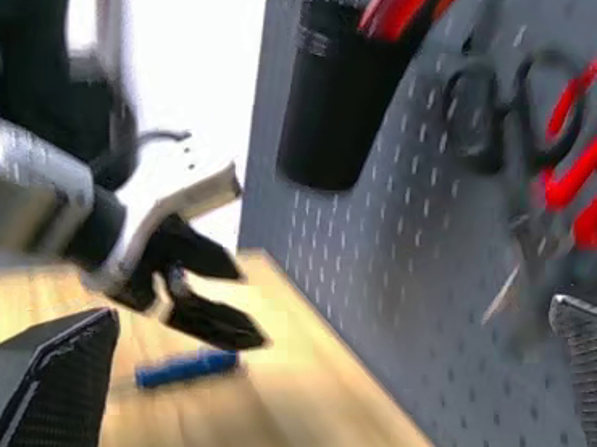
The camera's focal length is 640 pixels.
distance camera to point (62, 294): 59 centimetres.
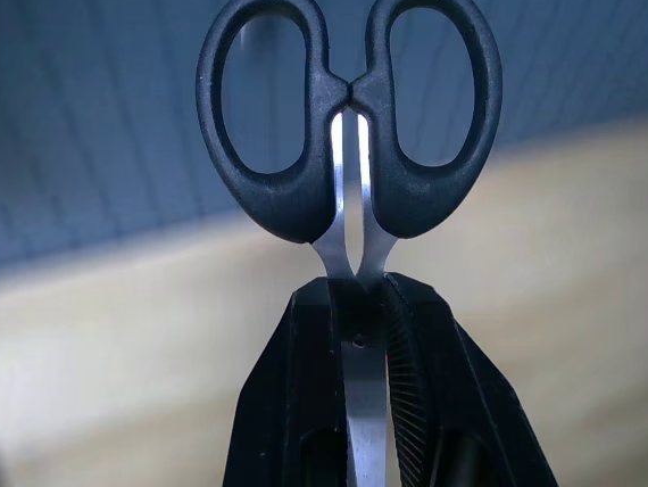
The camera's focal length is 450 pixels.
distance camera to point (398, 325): 8 centimetres.
